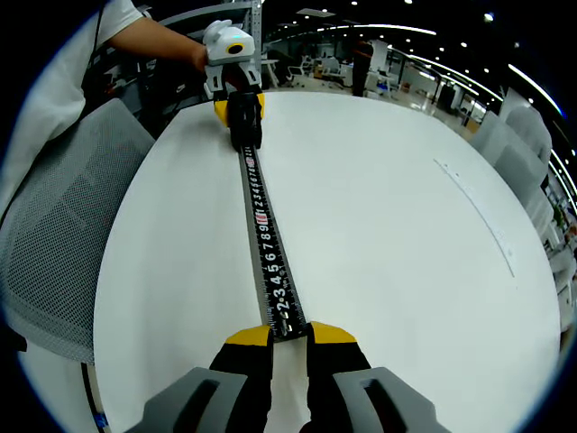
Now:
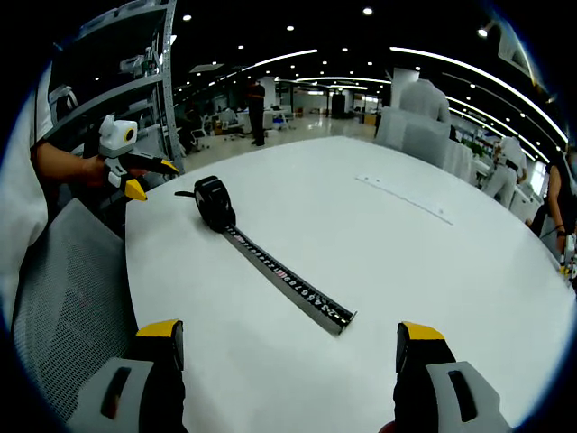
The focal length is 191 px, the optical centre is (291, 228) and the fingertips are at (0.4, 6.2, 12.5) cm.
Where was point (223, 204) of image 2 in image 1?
[250, 122]
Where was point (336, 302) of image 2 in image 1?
[298, 295]
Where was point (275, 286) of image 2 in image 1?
[247, 231]
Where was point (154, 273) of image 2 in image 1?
[157, 177]
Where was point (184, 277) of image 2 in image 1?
[176, 188]
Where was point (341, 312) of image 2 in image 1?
[294, 313]
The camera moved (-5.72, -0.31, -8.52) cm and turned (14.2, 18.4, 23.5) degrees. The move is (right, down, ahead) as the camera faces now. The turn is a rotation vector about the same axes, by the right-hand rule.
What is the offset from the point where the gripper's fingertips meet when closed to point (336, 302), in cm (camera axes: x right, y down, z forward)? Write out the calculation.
In image 1: (298, 295)
Lens distortion: small
Corrected for the turn = (298, 295) rotated by (-14.2, -18.4, -23.5) degrees = (275, 359)
Shift in x = 275 - 336 = -61 px
Pixels from centre = 275 - 291 = -16 px
Depth = (focal length × move right - pixels from centre × move ahead) / shift = (191 × (-5.72) - (-16) × (-8.52)) / (-61) = (-1092.52 - 136.32) / (-61) = -1228.84 / (-61) = 20.1 cm
Right of the camera ≈ 5.2 cm
Down from the camera ≈ 8.4 cm
From the fingertips = (right, down, depth) - fingertips = (5.2, 8.4, 20.1) - (0.4, 6.2, 12.5) = (4.8, 2.2, 7.6) cm
Between the fingers? no
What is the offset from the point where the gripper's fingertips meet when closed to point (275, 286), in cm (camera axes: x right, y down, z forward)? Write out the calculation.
In image 1: (247, 231)
Lens distortion: small
Corrected for the turn = (247, 231) rotated by (-14.2, -18.4, -23.5) degrees = (189, 318)
Shift in x = 189 - 275 = -86 px
Pixels from centre = 189 - 291 = -102 px
Depth = (focal length × move right - pixels from centre × move ahead) / shift = (191 × (-5.72) - (-102) × (-8.52)) / (-86) = (-1092.52 - 869.04) / (-86) = -1961.56 / (-86) = 22.8 cm
Right of the camera ≈ -1.9 cm
Down from the camera ≈ 7.1 cm
From the fingertips = (right, down, depth) - fingertips = (-1.9, 7.1, 22.8) - (0.4, 6.2, 12.5) = (-2.3, 0.9, 10.3) cm
Between the fingers? no
